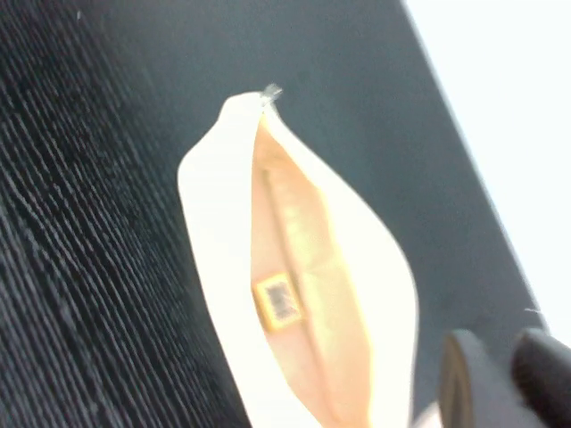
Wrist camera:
### Using depth, how far is pixel (492, 218) from pixel (426, 237), in centimeters? Format: JSON
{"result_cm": 5.5}

### If I'm looking through this camera, how far away is pixel (143, 76), in centimeters? Format: JSON
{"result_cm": 31.4}

### Estimate the distance between the camera and pixel (471, 233). Report lengths in centimeters. Format: JSON
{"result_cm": 38.6}

### Give me the depth of pixel (523, 410). Report lengths in centimeters. Format: JSON
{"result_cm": 8.3}

### Could you figure out which of pixel (70, 336) and pixel (426, 237) is farther away? Format: JSON
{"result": "pixel (426, 237)"}

### From where this photo was taken, how far away is pixel (492, 218), in centimeters? Format: JSON
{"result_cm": 39.1}

### Given 50 centimeters, is pixel (187, 66) nearer the camera than that? Format: JSON
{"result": true}

### Pixel (471, 233) to pixel (143, 76), how far, in centimeters? Format: JSON
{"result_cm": 24.7}

